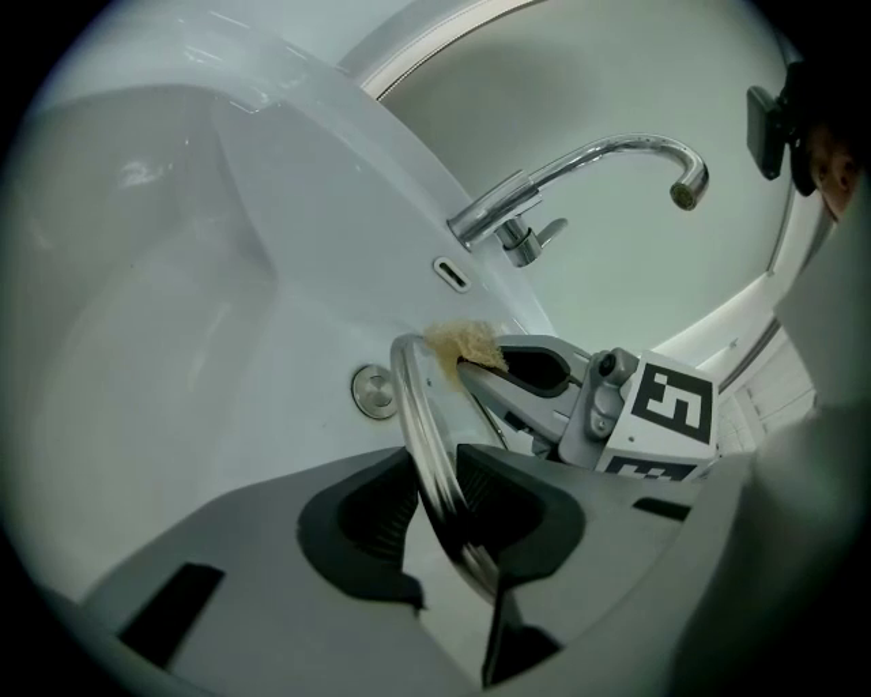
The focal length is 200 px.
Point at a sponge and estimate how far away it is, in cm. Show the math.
Position in the image: (470, 339)
Opposite edges: (438, 360), (494, 338)
Apparent size = sqrt((494 - 438)^2 + (360 - 338)^2) = 60 px
Actual size ≈ 5.2 cm
Depth = focal length * actual size / apparent size = 200 * 5.2 / 60 = 17.3 cm
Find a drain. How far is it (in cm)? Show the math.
Position in the image: (373, 381)
Opposite edges: (368, 365), (377, 419)
Apparent size = sqrt((377 - 368)^2 + (419 - 365)^2) = 55 px
Actual size ≈ 6.1 cm
Depth = focal length * actual size / apparent size = 200 * 6.1 / 55 = 22.2 cm
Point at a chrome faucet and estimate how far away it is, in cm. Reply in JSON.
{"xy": [500, 208], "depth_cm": 20.1}
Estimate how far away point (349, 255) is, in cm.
18.0
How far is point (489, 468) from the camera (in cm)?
7.4
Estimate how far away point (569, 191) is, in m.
0.333
